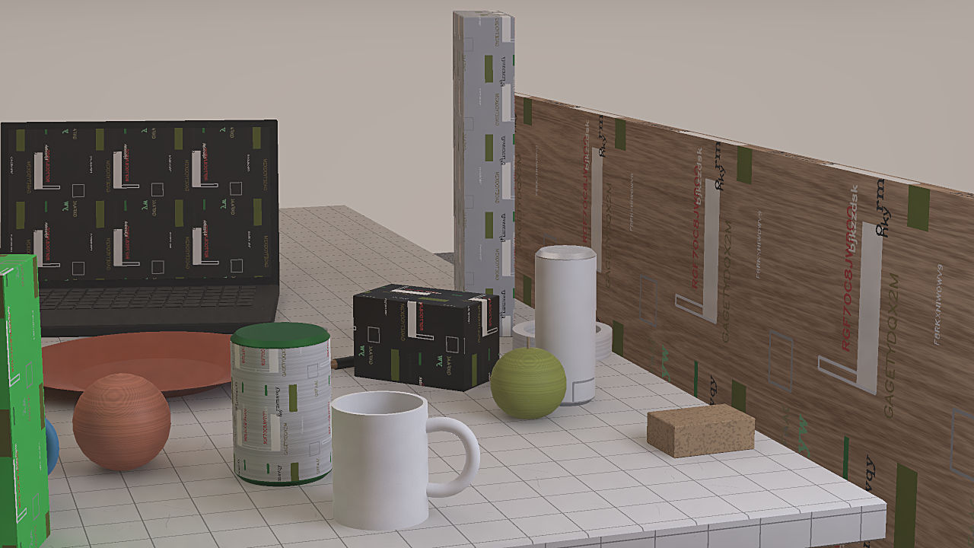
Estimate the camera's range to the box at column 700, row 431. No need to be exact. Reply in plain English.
1.4 m from the camera.
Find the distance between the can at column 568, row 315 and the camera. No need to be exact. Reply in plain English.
1.5 m from the camera.
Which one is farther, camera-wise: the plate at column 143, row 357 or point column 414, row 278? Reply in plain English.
The farther one is point column 414, row 278.
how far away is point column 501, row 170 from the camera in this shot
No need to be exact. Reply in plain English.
1.8 m.
